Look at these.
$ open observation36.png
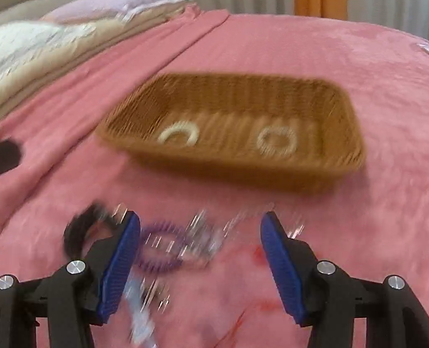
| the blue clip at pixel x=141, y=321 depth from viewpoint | 0.158 meters |
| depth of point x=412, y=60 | 0.567 meters |
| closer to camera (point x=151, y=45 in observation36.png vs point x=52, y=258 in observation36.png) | point x=52, y=258 in observation36.png |
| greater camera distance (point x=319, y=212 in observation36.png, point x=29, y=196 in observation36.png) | point x=29, y=196 in observation36.png |
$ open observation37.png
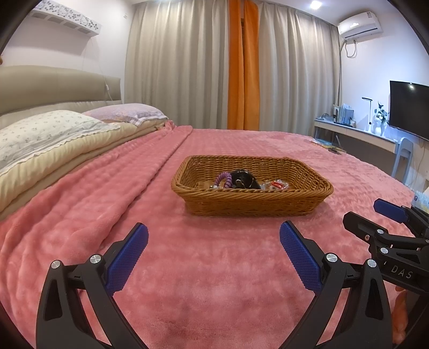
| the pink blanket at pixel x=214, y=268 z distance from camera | 0.173 meters |
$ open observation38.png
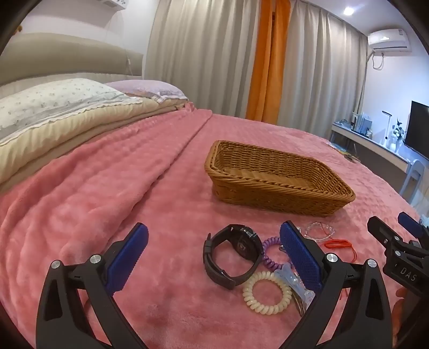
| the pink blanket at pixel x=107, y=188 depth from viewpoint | 0.230 meters |
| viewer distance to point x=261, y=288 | 0.139 meters |
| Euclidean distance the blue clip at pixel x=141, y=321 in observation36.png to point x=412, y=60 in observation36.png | 0.922 meters |
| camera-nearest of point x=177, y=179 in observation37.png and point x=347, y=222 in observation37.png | point x=347, y=222 in observation37.png |
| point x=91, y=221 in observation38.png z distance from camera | 0.142 meters |
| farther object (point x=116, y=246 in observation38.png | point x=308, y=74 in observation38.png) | point x=308, y=74 in observation38.png |
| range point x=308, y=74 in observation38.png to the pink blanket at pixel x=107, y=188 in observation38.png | 2.366 meters |
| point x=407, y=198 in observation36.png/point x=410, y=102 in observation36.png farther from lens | point x=410, y=102 in observation36.png |
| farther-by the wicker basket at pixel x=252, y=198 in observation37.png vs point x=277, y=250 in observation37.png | 0.033 meters |
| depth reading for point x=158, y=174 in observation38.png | 0.297 meters |
